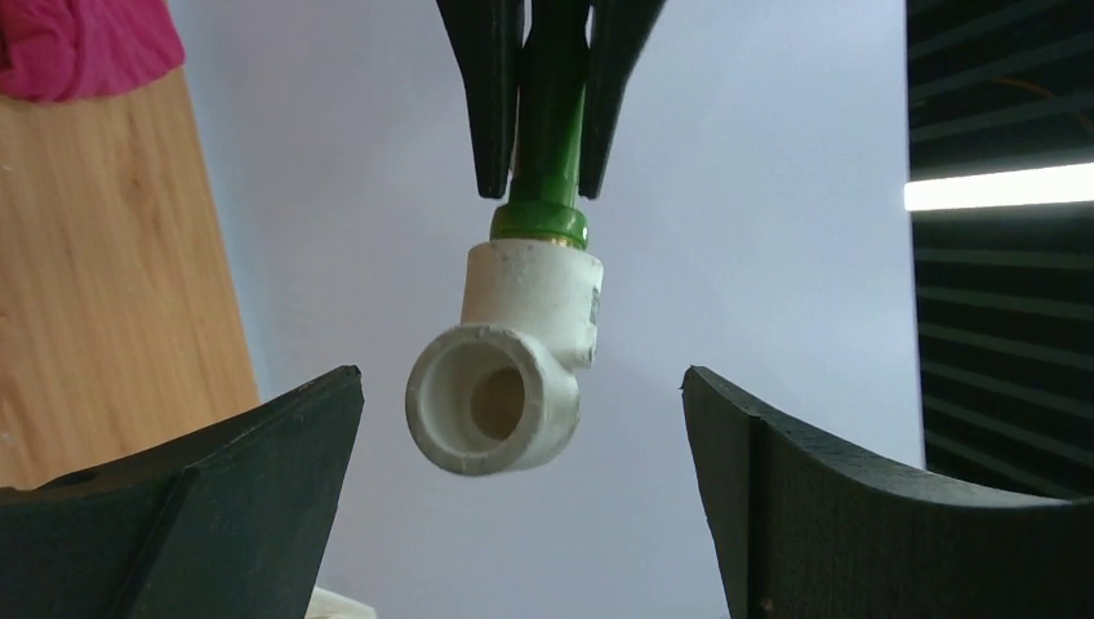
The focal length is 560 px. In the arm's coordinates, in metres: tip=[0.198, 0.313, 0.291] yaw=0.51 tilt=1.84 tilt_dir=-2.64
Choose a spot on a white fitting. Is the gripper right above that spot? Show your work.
White fitting: at (492, 386)
Where the gripper would land: left of the image
Gap right in the image: about 0.008 m
Gap up in the image: about -0.012 m
Image right, in the arm's axes = (cos(yaw), sin(yaw)) = (cos(0.51), sin(0.51)) = (0.873, 0.488)
Image up, in the arm's axes = (-sin(yaw), cos(yaw)) = (-0.488, 0.873)
Move = gap right * image right + gap up * image up = 0.008 * (0.873, 0.488) + (-0.012) * (-0.488, 0.873) = (0.013, -0.007) m
Target = tip + move = (0.198, 0.313) + (0.013, -0.007) = (0.211, 0.306) m
Length of the move = sqrt(0.013^2 + (-0.007)^2) = 0.015 m
Lined up (within 0.02 m)? 0.015 < 0.02, so yes
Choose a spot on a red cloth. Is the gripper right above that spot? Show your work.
Red cloth: at (85, 48)
Where the gripper would land: left of the image
Gap right in the image: about -0.355 m (measured in the arm's xy plane; from this camera angle, the point appears right of the landing spot)
Gap up in the image: about 0.045 m
Image right, in the arm's axes = (cos(yaw), sin(yaw)) = (cos(0.51), sin(0.51)) = (0.873, 0.488)
Image up, in the arm's axes = (-sin(yaw), cos(yaw)) = (-0.488, 0.873)
Move = gap right * image right + gap up * image up = -0.355 * (0.873, 0.488) + 0.045 * (-0.488, 0.873) = (-0.332, -0.134) m
Target = tip + move = (0.198, 0.313) + (-0.332, -0.134) = (-0.134, 0.179) m
Length of the move = sqrt((-0.332)^2 + (-0.134)^2) = 0.358 m
Lined up (within 0.02 m)? 0.358 >= 0.02, so no
